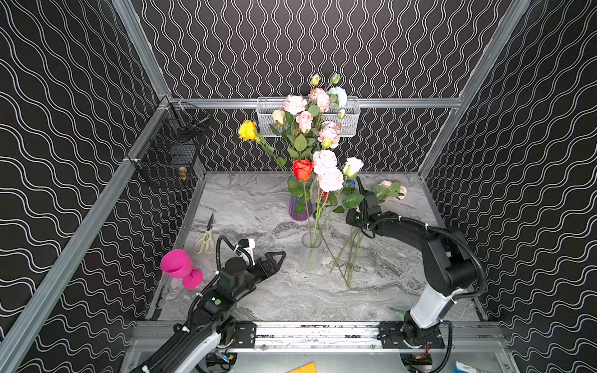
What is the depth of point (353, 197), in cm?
66.9
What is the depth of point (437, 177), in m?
1.136
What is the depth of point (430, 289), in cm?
55.9
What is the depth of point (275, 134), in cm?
86.2
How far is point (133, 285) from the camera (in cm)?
76.6
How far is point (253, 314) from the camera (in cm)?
80.0
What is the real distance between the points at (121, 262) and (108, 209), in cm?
18.7
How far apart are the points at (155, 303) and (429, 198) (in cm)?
130.5
